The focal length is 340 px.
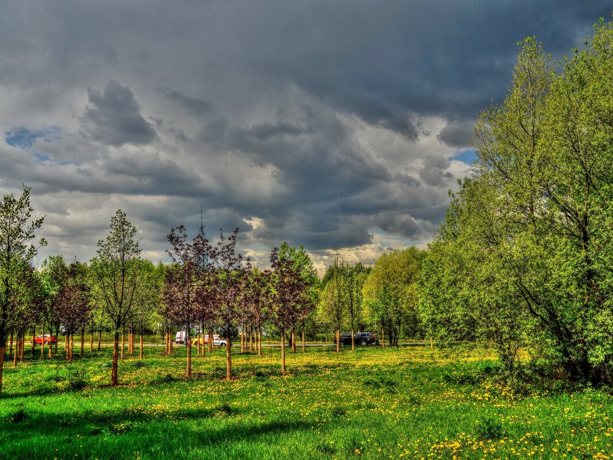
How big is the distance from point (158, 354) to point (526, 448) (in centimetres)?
4307

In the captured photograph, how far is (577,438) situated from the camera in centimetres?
859

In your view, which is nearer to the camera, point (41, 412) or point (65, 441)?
point (65, 441)

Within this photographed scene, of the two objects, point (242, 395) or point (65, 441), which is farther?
point (242, 395)

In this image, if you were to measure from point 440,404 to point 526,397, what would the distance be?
4172 millimetres

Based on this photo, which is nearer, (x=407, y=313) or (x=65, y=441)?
(x=65, y=441)

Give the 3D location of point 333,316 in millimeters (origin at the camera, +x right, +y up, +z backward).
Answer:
(3763, -12355, -49033)

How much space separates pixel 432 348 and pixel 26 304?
143ft

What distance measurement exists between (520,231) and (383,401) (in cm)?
1031

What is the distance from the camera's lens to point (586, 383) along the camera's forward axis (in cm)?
1517

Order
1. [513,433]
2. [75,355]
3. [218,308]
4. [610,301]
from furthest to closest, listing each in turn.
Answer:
[75,355]
[218,308]
[610,301]
[513,433]

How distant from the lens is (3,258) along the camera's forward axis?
1763cm

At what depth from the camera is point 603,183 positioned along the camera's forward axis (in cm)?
1529

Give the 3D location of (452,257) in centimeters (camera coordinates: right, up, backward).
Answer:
(949, -183, -2280)

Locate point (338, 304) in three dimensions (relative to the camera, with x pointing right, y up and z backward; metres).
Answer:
(4.52, -10.68, -49.28)

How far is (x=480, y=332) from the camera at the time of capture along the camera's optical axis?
17590mm

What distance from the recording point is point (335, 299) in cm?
5033

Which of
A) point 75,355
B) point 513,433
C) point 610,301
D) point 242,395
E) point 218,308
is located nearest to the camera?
point 513,433

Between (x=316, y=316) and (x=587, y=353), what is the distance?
42.2 metres

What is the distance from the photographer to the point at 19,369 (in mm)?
28458

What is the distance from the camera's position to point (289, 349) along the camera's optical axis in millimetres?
50363

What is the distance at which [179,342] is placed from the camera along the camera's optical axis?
67.4m

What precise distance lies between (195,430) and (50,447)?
12.2 feet
